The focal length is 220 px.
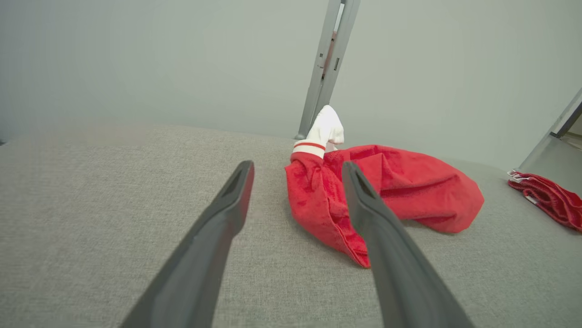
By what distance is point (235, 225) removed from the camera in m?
0.08

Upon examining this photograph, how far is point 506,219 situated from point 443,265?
0.21 meters

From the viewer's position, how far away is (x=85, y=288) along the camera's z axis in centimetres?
16.0

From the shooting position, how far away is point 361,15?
593mm

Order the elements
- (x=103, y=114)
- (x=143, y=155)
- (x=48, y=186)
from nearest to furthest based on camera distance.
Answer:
(x=48, y=186) < (x=143, y=155) < (x=103, y=114)

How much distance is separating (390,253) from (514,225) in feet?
1.44

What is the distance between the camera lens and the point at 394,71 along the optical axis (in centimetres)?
68.4

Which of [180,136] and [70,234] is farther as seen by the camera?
[180,136]

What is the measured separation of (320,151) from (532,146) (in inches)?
47.99

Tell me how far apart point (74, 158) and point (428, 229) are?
47.1 centimetres

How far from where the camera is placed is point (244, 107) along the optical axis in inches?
27.37

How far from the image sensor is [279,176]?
31.8 cm

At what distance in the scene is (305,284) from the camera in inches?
7.77

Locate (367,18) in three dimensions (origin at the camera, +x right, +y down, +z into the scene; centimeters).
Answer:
(20.6, -37.4, 59.9)

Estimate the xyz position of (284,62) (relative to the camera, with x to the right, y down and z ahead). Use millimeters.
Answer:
(-22, -268, 636)

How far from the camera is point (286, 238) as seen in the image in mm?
233

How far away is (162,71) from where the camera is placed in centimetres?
61.5

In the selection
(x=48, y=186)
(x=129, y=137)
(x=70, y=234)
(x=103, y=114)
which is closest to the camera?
(x=70, y=234)

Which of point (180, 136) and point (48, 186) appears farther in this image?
point (180, 136)

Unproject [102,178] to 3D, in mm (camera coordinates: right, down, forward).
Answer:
(-224, 27, 255)

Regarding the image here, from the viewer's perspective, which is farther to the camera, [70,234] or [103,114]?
[103,114]

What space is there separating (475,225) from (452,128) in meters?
0.64

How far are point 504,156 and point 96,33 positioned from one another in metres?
1.51
